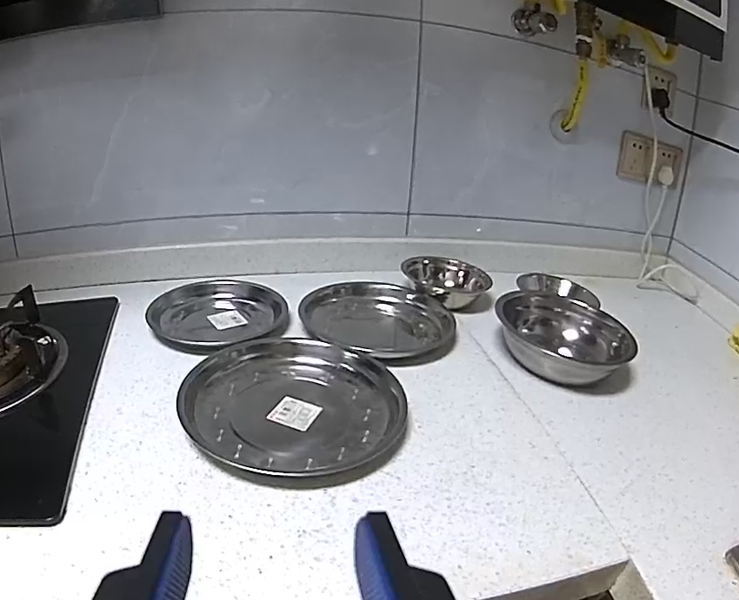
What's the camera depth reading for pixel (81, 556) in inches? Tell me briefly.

About 11.8 inches.

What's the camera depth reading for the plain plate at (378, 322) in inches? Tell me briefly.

About 26.2 inches.

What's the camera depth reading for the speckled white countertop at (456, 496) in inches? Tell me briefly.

About 16.0 inches.

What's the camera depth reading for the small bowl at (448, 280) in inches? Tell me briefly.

About 30.2 inches.

